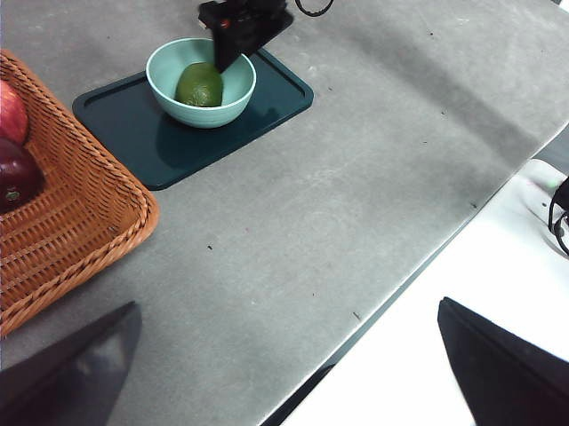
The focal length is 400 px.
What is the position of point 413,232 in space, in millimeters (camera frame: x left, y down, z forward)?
(-138, 21, 454)

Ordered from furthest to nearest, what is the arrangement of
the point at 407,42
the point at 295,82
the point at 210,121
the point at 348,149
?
the point at 407,42 → the point at 295,82 → the point at 348,149 → the point at 210,121

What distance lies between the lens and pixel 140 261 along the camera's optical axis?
0.38 meters

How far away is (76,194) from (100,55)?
0.770 ft

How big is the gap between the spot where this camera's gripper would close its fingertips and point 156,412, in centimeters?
25.3

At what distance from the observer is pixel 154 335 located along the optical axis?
346mm

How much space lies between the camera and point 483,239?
0.47 m

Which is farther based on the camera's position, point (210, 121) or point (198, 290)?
point (210, 121)

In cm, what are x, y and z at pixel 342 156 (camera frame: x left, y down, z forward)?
(-6.4, -7.1, 50.2)

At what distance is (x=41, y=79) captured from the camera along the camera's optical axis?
0.49 m

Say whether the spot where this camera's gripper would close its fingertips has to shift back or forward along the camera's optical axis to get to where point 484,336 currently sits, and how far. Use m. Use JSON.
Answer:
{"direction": "back", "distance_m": 0.028}

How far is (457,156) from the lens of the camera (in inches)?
21.15

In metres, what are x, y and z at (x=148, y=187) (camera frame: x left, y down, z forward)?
(0.151, -0.027, 0.428)

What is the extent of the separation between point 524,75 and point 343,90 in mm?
332

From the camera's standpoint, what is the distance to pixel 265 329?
365 millimetres

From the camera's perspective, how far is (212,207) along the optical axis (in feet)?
1.40

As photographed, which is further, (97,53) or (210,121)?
(97,53)

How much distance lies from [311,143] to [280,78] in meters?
0.12

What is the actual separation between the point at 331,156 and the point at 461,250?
0.611 ft

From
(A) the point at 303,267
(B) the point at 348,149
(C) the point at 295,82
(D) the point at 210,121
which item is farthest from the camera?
(C) the point at 295,82

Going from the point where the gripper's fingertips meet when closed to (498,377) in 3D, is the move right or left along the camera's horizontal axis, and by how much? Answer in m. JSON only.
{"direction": "right", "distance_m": 0.046}

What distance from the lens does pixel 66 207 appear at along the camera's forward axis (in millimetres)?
390

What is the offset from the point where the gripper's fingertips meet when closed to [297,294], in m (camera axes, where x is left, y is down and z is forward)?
(-0.005, 0.049, 0.266)

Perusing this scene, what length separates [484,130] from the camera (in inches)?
22.77

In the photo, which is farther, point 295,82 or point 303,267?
point 295,82

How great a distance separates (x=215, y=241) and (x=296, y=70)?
1.008 feet

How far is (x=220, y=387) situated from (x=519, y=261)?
350mm
